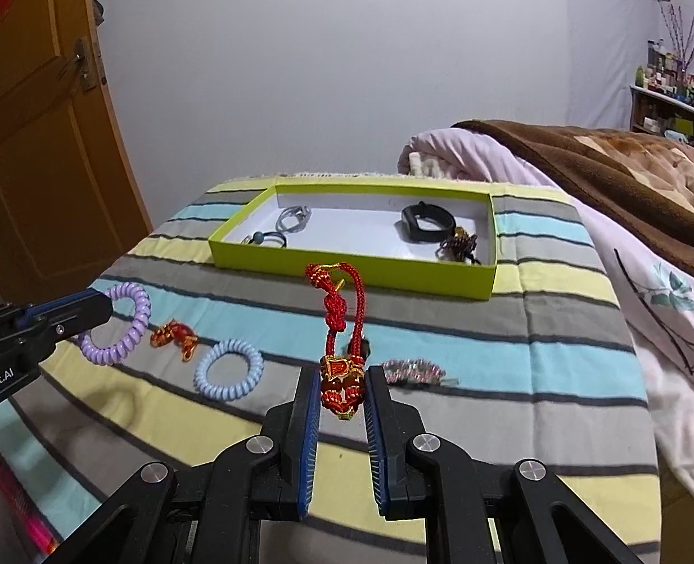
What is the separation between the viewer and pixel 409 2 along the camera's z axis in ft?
3.43

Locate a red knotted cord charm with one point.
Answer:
[341, 329]

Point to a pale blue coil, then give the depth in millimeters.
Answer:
[229, 370], 243 millimeters

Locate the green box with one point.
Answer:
(240, 251)

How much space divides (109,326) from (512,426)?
0.37 m

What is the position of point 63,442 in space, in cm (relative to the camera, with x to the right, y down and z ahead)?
(-22.6, 12.7, 18.3)

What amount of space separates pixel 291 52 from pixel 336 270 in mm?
1300

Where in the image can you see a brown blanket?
(650, 177)

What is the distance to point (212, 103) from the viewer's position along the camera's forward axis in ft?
3.77

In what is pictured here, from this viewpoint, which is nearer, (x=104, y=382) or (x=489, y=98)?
(x=104, y=382)

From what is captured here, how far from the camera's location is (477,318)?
0.845ft

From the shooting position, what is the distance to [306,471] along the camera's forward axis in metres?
0.07

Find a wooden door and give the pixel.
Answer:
[21, 110]

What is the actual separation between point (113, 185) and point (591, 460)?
126.4 centimetres

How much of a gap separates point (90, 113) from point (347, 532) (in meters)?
1.20

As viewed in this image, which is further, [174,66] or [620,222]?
[174,66]

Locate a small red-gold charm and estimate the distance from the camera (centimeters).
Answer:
[175, 338], 27.4 centimeters

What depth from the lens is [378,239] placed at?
36.2cm

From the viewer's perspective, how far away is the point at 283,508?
61 mm

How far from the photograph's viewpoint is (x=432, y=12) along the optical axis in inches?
42.62

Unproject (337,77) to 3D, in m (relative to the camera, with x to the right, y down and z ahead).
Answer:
(-0.034, -0.809, 1.197)

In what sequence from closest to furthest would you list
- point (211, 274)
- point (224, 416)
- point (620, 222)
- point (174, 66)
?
point (224, 416) → point (211, 274) → point (620, 222) → point (174, 66)

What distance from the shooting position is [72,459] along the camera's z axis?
0.17 meters
